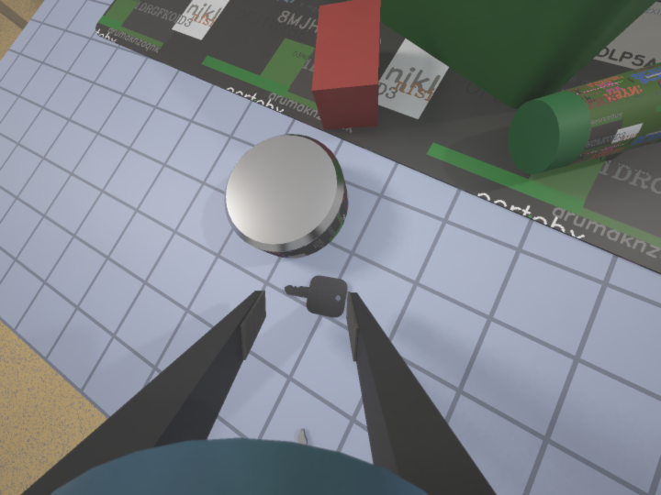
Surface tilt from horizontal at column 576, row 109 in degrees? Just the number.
3

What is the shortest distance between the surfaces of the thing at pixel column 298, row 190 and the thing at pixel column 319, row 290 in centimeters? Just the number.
1.6

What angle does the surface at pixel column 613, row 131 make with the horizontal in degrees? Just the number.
47

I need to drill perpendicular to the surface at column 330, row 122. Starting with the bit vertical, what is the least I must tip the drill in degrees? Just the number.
90

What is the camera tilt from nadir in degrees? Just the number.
16

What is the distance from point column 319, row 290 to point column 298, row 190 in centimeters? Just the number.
7.1

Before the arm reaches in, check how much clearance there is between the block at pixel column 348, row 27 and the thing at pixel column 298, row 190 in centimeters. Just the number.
2.7

